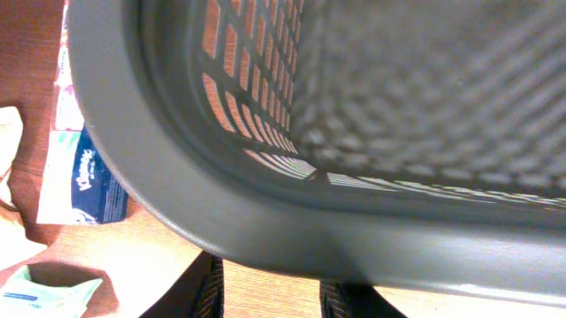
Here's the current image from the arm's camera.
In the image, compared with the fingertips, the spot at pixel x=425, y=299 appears lower.
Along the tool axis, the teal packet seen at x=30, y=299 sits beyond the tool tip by 0.148 m.
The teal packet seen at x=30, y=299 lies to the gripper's left.
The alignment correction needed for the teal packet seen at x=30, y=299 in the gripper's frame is 0.286 m left and 0.213 m down.
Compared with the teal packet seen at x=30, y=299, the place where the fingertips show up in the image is higher.
